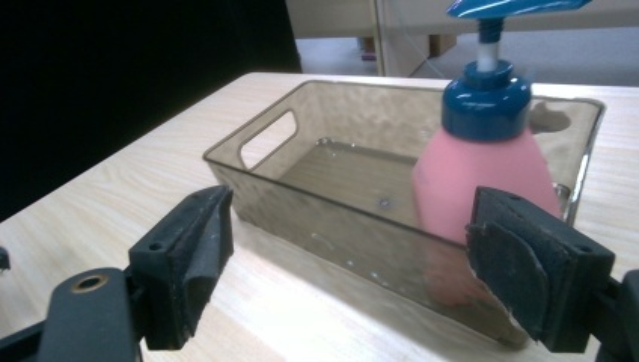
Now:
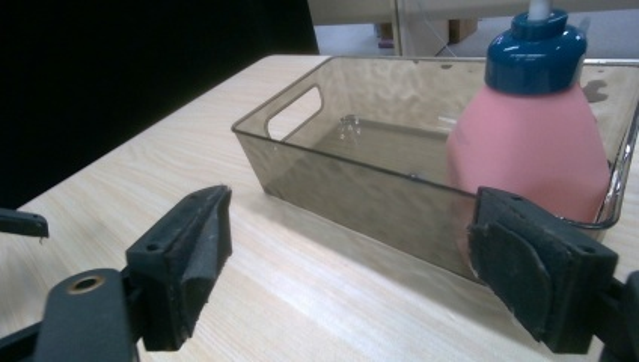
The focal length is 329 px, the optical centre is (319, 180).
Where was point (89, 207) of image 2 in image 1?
[58, 232]
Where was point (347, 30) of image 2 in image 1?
[331, 43]
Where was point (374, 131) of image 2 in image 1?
[349, 155]
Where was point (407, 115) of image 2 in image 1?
[381, 139]
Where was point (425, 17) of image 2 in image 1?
[406, 32]
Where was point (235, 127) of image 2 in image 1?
[206, 155]
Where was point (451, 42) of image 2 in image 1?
[431, 56]
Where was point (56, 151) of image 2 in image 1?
[29, 168]
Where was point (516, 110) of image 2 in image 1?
[469, 155]
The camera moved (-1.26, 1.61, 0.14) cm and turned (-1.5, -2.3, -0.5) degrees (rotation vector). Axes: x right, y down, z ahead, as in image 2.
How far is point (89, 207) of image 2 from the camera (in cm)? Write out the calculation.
In image 1: (58, 232)
Lens distortion: small
Without the rotation = (58, 232) rotated by (1.5, 2.3, 0.5) degrees = (79, 220)
Shift in y = 220 - 207 = 13 px
Pixels from centre = 220 - 180 = 40 px
Depth = (focal length × move down - pixels from centre × move ahead) / shift = (329 × 1.61 - 40 × 0.14) / 13 = (529.69 - 5.6) / 13 = 524.09 / 13 = 40.3 cm
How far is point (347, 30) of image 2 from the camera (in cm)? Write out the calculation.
In image 1: (331, 43)
Lens distortion: small
Without the rotation = (331, 43) rotated by (1.5, 2.3, 0.5) degrees = (346, 33)
Shift in y = 33 - 30 = 3 px, too small to triangulate
Depth by eye ≈ 285.4 cm
